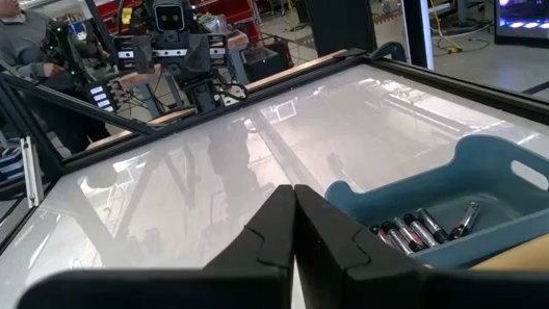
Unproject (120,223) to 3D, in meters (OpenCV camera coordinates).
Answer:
(-0.220, 0.097, 0.471)

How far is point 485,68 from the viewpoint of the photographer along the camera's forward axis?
3.46 meters

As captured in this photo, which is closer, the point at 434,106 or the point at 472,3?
the point at 434,106

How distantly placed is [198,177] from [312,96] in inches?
12.23

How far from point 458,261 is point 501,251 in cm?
3.2

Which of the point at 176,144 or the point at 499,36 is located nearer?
the point at 176,144

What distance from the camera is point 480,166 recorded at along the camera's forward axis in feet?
0.99

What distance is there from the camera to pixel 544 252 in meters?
0.22

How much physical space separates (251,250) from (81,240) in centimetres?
48.7

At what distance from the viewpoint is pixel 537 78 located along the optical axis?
2.96 meters

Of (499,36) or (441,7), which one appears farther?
(441,7)

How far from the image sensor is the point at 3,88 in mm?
626

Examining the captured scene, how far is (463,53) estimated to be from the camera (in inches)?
157.91

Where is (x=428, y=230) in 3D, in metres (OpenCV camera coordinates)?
(0.130, 0.064, 0.288)

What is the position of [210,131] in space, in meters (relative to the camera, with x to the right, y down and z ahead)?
(-0.133, -0.048, 0.689)

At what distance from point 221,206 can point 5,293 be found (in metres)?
0.28

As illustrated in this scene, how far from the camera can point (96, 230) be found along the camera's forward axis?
18.53 inches

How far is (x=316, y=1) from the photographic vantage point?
2.38 meters

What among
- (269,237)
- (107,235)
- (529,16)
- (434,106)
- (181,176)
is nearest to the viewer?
(269,237)

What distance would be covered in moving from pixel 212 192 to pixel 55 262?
22.3 cm

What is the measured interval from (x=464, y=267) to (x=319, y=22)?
2.46 metres

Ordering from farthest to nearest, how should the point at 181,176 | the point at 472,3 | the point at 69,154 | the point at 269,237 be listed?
the point at 472,3, the point at 69,154, the point at 181,176, the point at 269,237

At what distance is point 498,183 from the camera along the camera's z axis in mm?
296
